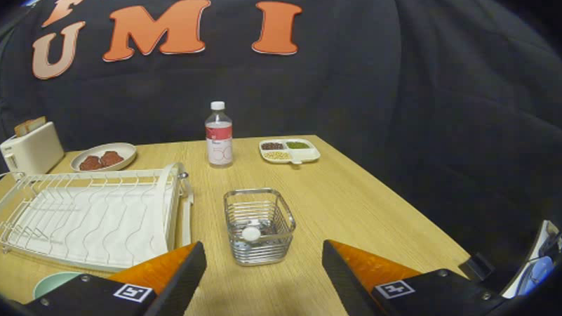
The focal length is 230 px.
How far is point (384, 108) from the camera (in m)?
0.774
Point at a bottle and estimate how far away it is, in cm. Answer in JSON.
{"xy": [219, 134], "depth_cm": 48.3}
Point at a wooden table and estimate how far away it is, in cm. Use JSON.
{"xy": [396, 214], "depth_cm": 36.0}
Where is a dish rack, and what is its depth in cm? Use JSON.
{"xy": [81, 214], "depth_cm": 32.9}
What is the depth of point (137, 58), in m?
0.587
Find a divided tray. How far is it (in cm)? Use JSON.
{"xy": [289, 150], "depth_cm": 60.6}
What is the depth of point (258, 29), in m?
0.603
